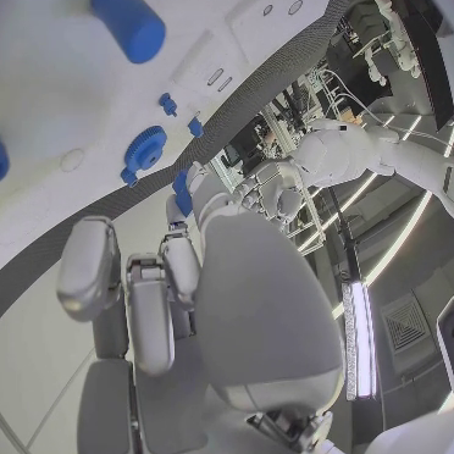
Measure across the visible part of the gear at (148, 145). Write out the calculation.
Actual span ≈ 6.0 cm
Edges: (130, 171), (161, 128)
Span in pixels = √((161 − 130)² + (171 − 128)²) = 53 px
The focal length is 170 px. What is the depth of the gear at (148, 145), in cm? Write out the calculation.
Distance from the camera = focal length × actual span / span in pixels = 170 × 6.0 / 53 = 19.2 cm
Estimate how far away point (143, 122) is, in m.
0.15
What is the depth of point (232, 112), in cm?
36.6
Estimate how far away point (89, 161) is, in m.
0.13
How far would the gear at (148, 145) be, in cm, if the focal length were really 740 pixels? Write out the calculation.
Distance from the camera = focal length × actual span / span in pixels = 740 × 6.0 / 53 = 83.8 cm
